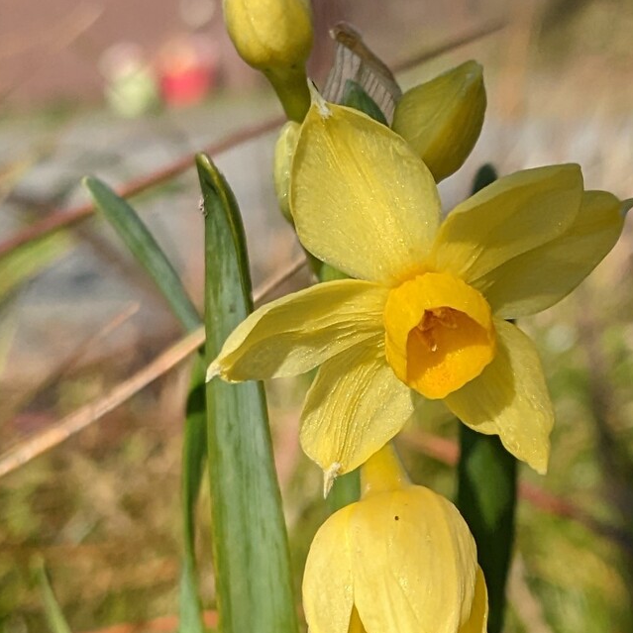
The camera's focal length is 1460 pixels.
Estimate the distance from the camera to the yellow petal @ (362,196).
145 mm
Estimate, in the real 3D scene, the distance from the yellow petal @ (362,196) to the point at (474,277).
14 mm
Say how far the point at (369,572) is from the point at (432,361).
22 mm
How far away from the viewer does the point at (369,572) sit?
146 mm
does the point at (432,361) sit further than 90 mm away from the lens
Yes
Tell me if the point at (451,593) is nearer to the camera than 63 mm.
No
how far away is the point at (474,277) from the camera in this shot
148 mm
